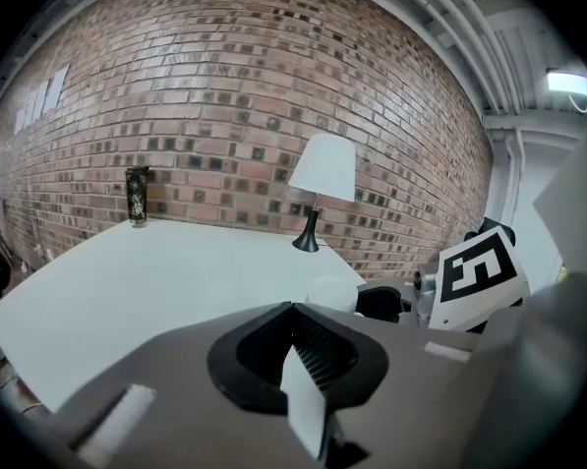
Operator: Give me the range from the camera to pixel x=292, y=218.
Robot: approximately 60.0 cm
Operator: Give me the range from the camera to pixel x=239, y=131.
Robot: approximately 44.0 cm
Operator: Give me the range from the camera to pixel x=218, y=308.
Robot: approximately 21.3 cm
Operator: Give me the range from the camera to pixel x=168, y=169.
Robot: approximately 41.8 cm
Operator: Give me the range from the camera to pixel x=413, y=183.
Robot: approximately 69.5 cm
Operator: Give me the range from the camera to pixel x=296, y=368.
Robot: approximately 15.1 cm
